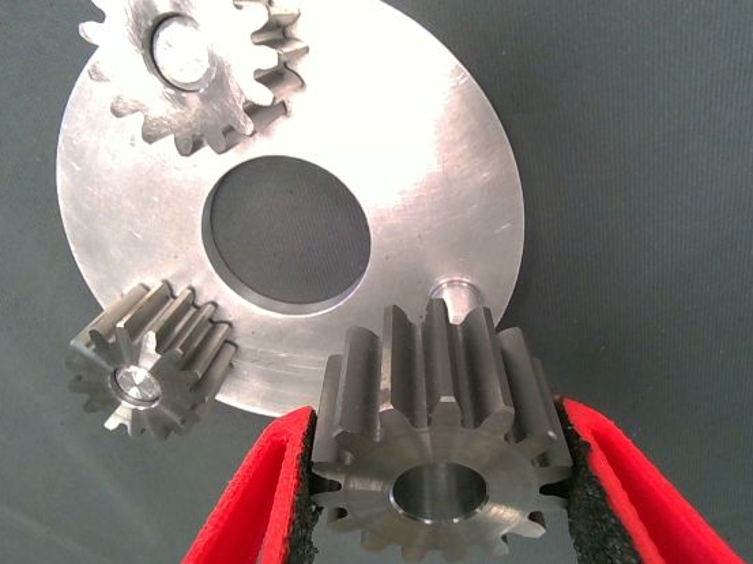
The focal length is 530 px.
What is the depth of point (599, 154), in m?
0.14
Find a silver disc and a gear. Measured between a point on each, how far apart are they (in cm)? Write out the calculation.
Silver disc: at (390, 113), depth ≈ 13.2 cm
Gear: at (196, 52), depth ≈ 10.4 cm
Gap across the image ≈ 3.9 cm
Depth gap = 13.2 − 10.4 = 2.8 cm
Distance = √(gap across the image² + depth gap²) = √(3.9² + 2.8²) = 4.8 cm
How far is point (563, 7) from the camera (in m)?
0.12
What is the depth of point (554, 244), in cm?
15.2
